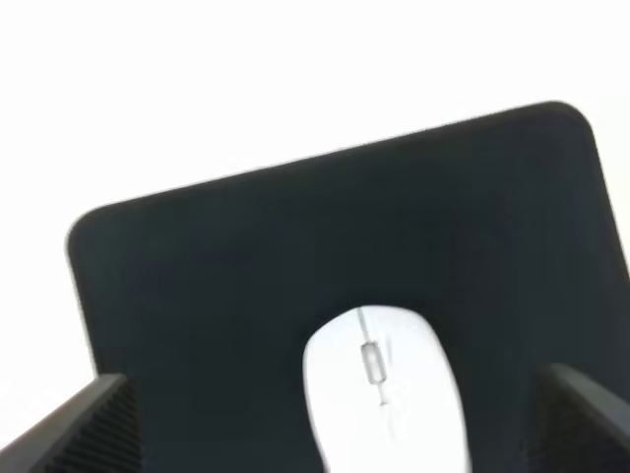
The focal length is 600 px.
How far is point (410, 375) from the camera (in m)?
0.240
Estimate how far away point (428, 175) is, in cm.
24.9
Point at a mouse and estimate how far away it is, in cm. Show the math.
Position in the image: (384, 403)
Opposite edges: (306, 403), (455, 383)
Apparent span = sqrt((455 - 306)^2 + (403 - 383)^2) = 150 px
Actual span: about 6.1 cm
Distance from the camera = focal length * actual span / apparent span = 600 * 6.1 / 150 = 24.4 cm
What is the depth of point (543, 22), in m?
0.253
